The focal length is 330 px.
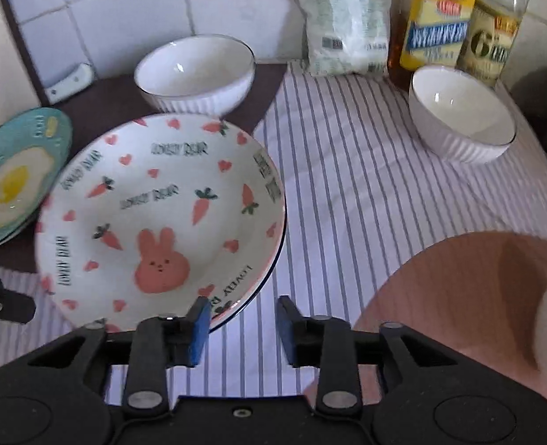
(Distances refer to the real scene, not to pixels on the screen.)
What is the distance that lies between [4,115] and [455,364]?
530 mm

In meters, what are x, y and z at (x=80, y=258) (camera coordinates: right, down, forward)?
(-0.152, 0.028, 0.225)

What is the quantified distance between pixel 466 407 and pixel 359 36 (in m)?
0.357

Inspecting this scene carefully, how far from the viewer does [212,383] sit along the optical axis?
0.200 m

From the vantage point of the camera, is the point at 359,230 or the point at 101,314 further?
the point at 359,230

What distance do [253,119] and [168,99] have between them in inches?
3.73

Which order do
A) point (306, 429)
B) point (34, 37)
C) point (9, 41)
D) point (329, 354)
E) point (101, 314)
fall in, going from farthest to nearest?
point (34, 37), point (9, 41), point (101, 314), point (329, 354), point (306, 429)

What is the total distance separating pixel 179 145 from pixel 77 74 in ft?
0.732

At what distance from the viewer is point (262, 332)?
0.219 meters

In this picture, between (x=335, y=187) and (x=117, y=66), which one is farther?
(x=117, y=66)

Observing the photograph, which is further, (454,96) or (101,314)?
(454,96)

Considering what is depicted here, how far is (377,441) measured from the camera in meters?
0.045

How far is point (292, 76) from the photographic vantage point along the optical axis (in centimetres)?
36.0

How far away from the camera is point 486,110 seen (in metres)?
0.275

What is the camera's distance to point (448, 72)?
0.285 metres

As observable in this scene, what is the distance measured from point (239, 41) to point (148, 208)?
197 mm

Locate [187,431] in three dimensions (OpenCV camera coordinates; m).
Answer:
(-0.014, 0.037, 0.048)

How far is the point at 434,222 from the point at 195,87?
10.56 inches

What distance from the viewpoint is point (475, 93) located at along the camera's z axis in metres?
0.280

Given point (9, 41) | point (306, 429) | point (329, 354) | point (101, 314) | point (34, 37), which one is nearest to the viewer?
point (306, 429)

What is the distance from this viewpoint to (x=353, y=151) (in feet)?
0.980

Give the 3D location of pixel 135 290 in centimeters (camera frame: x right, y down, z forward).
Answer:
(-10.1, 5.0, 22.2)

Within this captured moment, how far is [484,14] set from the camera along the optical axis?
9.87 inches
